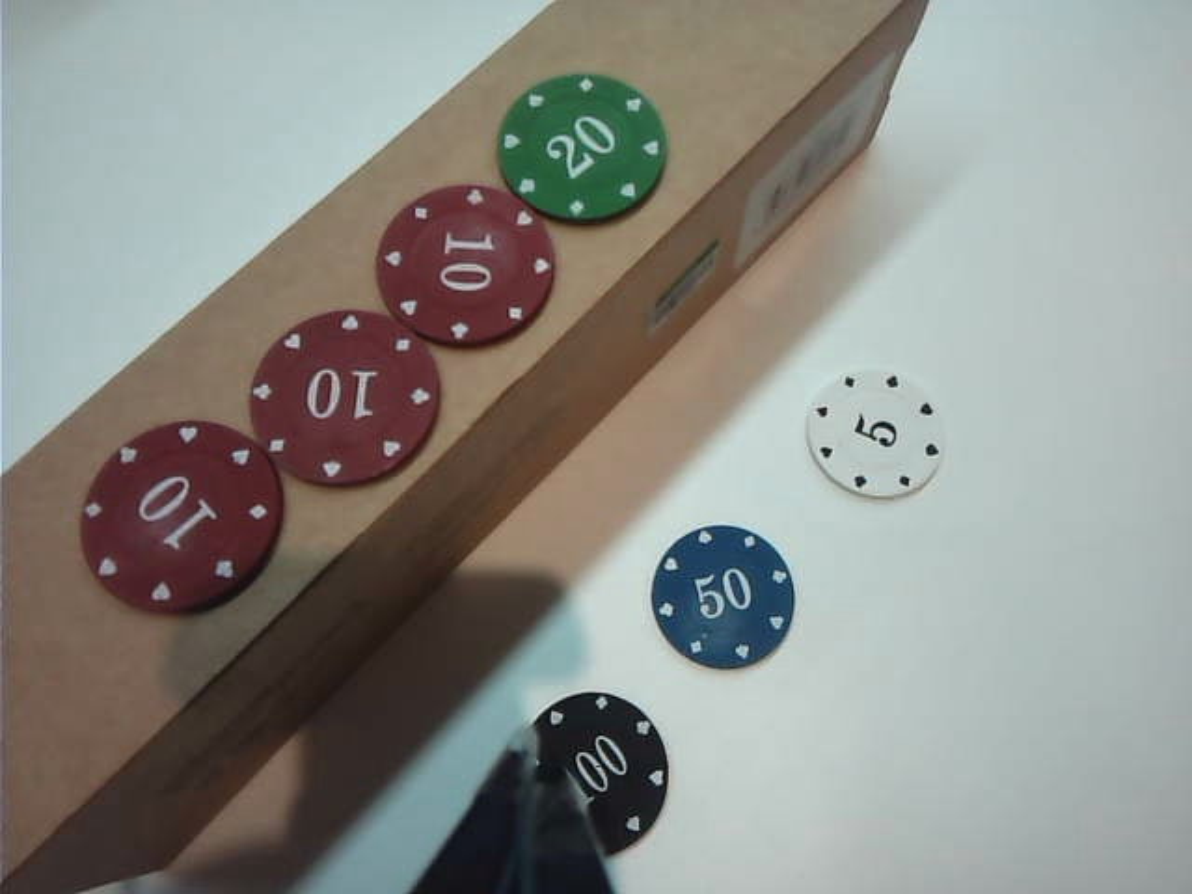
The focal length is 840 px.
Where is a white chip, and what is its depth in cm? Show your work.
Position in the image: (876, 433)
Opposite edges: (807, 434), (941, 434)
Size in the image = 941 - 807 = 134 px
Real size ~ 3.8 cm
Distance from the camera = focal length * real size / size in the image = 840 * 3.8 / 134 = 23.8 cm
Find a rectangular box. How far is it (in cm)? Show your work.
Position in the image: (488, 433)
Opposite edges: (264, 249), (519, 498)
Size in the image = sqrt((519 - 264)**2 + (498 - 249)**2) = 356 px
Real size ~ 8.6 cm
Distance from the camera = focal length * real size / size in the image = 840 * 8.6 / 356 = 20.3 cm
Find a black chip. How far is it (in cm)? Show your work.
Position in the image: (602, 770)
Opposite edges: (568, 697), (653, 822)
Size in the image = sqrt((653 - 568)**2 + (822 - 697)**2) = 151 px
Real size ~ 3.7 cm
Distance from the camera = focal length * real size / size in the image = 840 * 3.7 / 151 = 20.6 cm
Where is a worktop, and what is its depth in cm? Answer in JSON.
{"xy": [1045, 708], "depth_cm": 22.2}
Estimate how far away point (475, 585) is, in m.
0.231
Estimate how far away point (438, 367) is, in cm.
17.9
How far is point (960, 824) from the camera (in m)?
0.214
